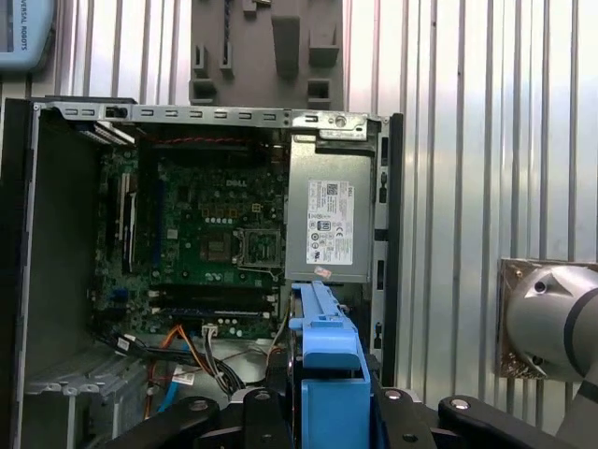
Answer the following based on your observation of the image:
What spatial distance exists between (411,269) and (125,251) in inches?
14.24

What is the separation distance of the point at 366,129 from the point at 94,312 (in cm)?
40.3

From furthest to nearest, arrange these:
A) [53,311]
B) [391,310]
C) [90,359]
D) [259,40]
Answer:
1. [259,40]
2. [90,359]
3. [53,311]
4. [391,310]

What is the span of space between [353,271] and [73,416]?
0.952ft

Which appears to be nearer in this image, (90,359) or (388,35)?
(90,359)

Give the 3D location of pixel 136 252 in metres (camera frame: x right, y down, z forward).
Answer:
(-0.181, 0.026, 0.419)

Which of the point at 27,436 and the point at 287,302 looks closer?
the point at 27,436

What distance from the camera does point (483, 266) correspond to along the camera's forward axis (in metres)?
0.508

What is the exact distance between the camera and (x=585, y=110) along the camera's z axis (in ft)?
1.685

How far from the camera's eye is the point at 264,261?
18.82 inches

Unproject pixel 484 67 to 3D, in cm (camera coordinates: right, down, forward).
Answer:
(26.3, -22.5, 51.4)

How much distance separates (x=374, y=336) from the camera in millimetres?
332

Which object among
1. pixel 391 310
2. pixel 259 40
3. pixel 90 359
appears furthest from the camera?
pixel 259 40

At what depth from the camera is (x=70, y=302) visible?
41.8cm

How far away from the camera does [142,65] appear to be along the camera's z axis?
51.0cm

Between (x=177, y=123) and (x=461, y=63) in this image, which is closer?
(x=177, y=123)

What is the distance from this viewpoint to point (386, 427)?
0.317 ft

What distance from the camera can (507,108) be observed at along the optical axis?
0.513m

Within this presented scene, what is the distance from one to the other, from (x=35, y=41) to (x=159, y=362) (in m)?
0.437

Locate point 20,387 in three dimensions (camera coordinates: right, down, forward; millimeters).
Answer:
(-247, 142, 328)

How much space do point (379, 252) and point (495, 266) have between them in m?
0.264

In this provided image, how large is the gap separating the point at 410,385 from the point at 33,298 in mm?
455

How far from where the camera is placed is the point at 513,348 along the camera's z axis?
49.2 cm
